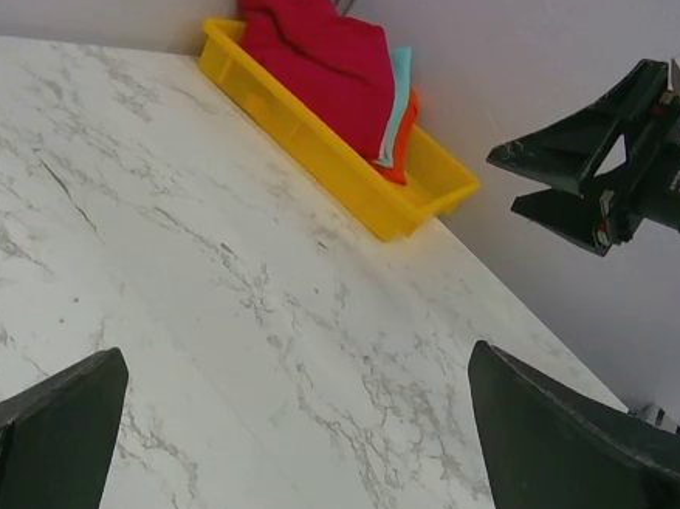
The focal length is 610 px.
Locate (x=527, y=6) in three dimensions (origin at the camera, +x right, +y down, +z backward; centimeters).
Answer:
(24.6, -32.6, -83.0)

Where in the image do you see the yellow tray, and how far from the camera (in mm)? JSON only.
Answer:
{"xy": [322, 160], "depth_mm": 729}

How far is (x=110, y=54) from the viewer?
688mm

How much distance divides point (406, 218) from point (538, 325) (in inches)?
9.84

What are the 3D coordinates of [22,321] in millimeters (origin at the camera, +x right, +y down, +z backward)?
(-204, 43, -373)

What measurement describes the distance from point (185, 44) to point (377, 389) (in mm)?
534

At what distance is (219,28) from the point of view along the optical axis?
777 millimetres

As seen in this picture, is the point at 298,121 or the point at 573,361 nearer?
the point at 298,121

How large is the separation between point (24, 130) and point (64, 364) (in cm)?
24.5

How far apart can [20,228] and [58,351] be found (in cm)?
11.2

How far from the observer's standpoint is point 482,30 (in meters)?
0.866

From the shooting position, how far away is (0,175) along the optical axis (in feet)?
1.494

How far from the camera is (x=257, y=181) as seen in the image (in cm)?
66.6

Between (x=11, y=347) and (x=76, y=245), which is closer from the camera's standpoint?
(x=11, y=347)

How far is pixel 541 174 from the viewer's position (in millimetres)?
442

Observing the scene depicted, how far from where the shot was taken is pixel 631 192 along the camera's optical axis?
43.9 cm

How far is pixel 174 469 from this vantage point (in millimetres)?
359

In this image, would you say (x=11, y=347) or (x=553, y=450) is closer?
(x=553, y=450)
